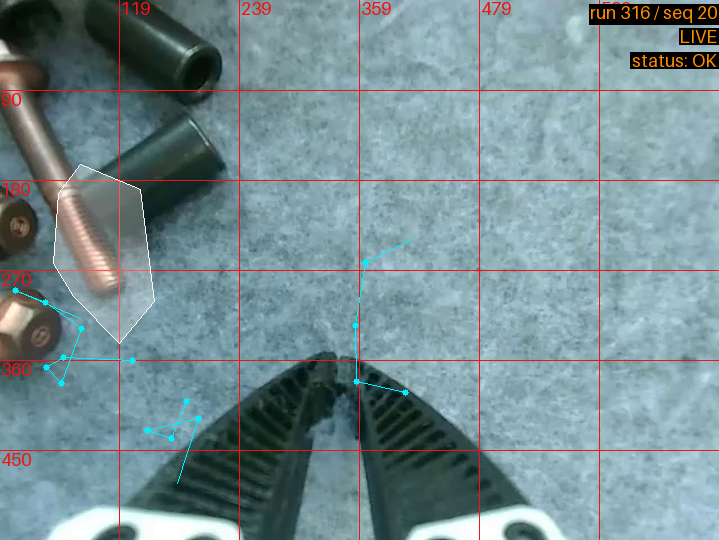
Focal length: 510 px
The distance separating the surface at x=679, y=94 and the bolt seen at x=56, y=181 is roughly 6.9 in.
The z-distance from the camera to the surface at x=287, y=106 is 5.8 in.
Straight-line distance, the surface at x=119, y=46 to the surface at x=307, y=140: 2.2 in.
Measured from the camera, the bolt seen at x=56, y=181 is 5.4 in away.
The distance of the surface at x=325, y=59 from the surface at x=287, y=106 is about 0.7 in.
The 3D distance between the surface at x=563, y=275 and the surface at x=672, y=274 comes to 1.2 in.
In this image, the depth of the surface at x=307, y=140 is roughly 5.8 in.
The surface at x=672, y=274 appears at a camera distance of 5.5 in.
